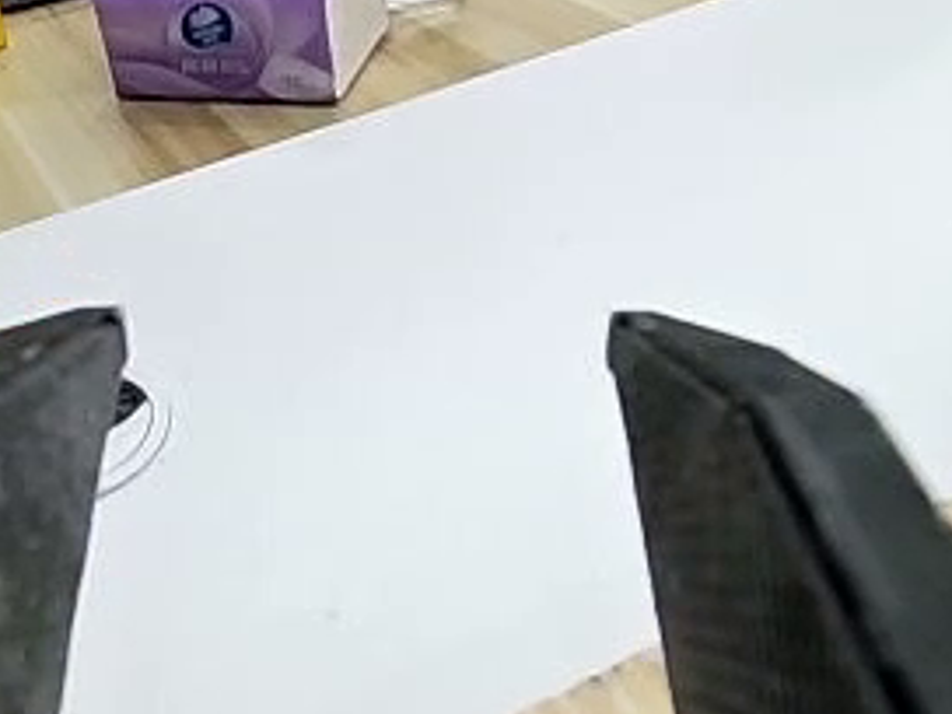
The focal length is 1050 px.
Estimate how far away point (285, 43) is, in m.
0.484
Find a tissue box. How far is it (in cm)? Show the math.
Position in the image: (260, 26)
Endpoints: (104, 25), (383, 9)
Size in the image = sqrt((383 - 104)^2 + (25 - 9)^2) = 279 px
Actual size ≈ 13.6 cm
Distance from the camera = focal length * actual size / size in the image = 1050 * 13.6 / 279 = 51.2 cm
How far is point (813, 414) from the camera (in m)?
0.071
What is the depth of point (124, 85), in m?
0.516
